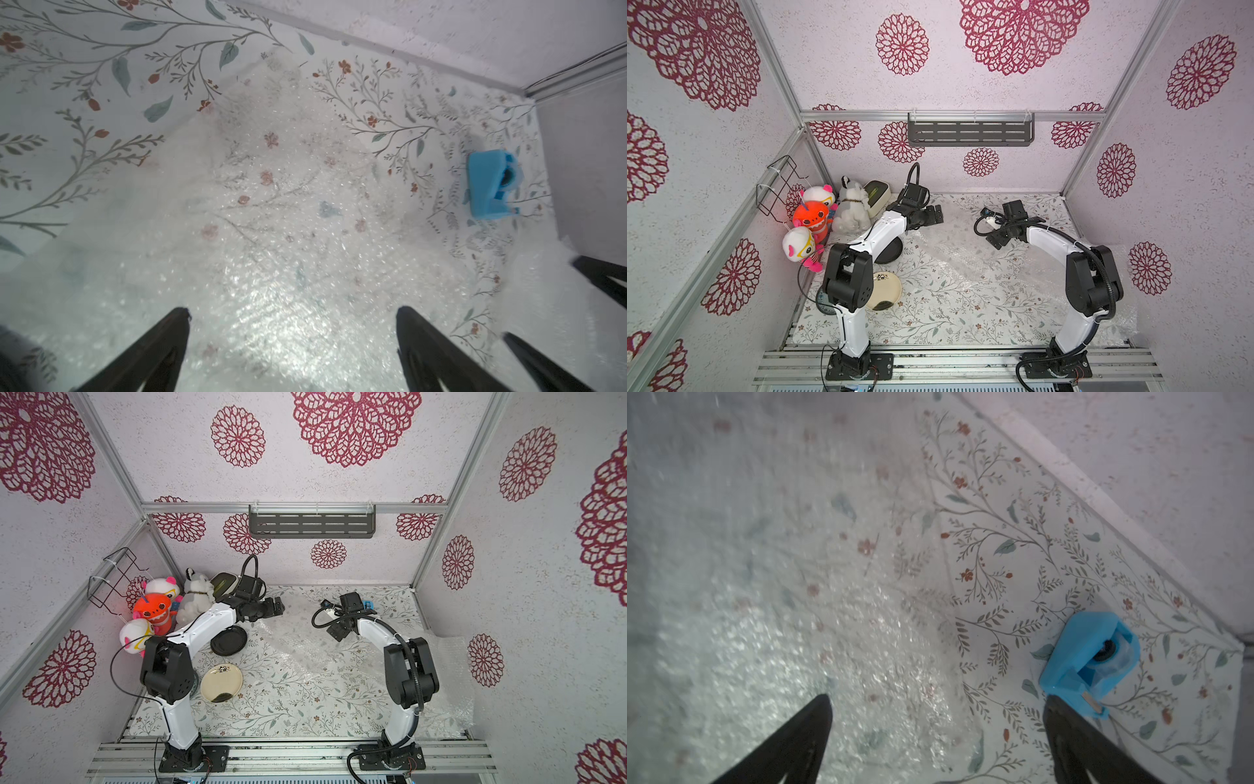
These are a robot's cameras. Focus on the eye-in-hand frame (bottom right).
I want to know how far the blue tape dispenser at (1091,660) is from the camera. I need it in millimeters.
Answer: From where the picture was taken, the blue tape dispenser at (1091,660) is about 215 millimeters away.
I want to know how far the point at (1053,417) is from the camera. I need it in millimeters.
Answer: From where the picture was taken, the point at (1053,417) is about 288 millimeters away.
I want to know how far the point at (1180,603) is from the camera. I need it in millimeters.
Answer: From where the picture was taken, the point at (1180,603) is about 303 millimeters away.
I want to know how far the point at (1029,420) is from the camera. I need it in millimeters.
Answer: From where the picture was taken, the point at (1029,420) is about 305 millimeters away.
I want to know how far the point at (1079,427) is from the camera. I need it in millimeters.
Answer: From where the picture was taken, the point at (1079,427) is about 281 millimeters away.
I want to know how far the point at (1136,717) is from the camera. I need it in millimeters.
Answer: From where the picture was taken, the point at (1136,717) is about 248 millimeters away.
